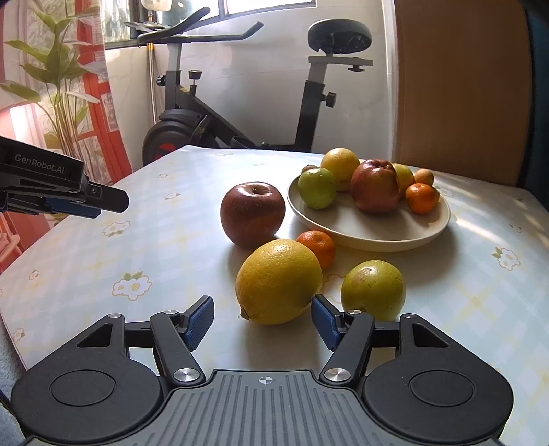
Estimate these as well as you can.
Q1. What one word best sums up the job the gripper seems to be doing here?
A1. Grasping

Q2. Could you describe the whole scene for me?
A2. A black gripper reaches over a table with a pale floral covering, with a yellow-orange fruit at its fingers. More fruit in reds, greens, yellows and oranges sits around it and in a light round dish. Behind the table are an exercise bike, a leafy plant on the left and a brown panel on the right.

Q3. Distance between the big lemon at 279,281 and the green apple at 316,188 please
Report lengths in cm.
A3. 17.6 cm

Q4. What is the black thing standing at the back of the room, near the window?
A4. An exercise bike

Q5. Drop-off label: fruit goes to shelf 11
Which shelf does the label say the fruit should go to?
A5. Shelf 11

